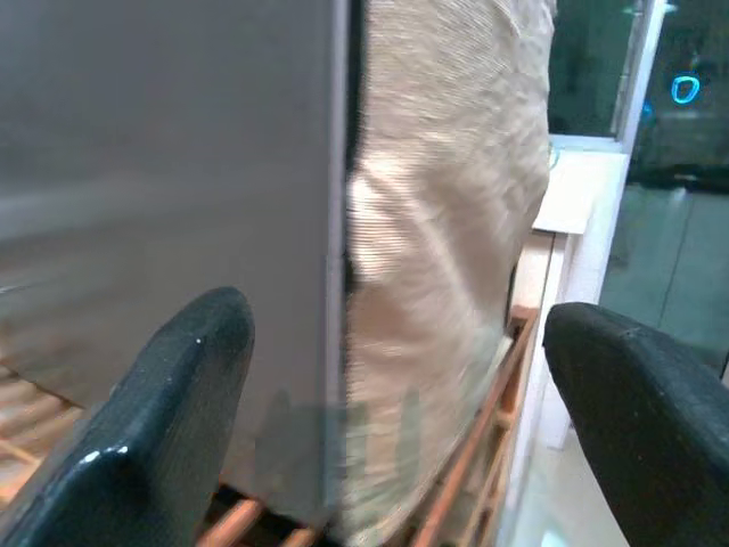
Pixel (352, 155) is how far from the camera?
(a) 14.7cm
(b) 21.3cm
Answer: b
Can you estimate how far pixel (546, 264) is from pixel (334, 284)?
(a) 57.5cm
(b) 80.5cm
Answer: a
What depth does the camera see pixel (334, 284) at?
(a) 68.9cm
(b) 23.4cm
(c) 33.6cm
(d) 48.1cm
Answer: b
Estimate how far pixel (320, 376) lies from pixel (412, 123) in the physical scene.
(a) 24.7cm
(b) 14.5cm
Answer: b
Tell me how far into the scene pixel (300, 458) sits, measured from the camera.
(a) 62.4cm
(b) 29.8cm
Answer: b
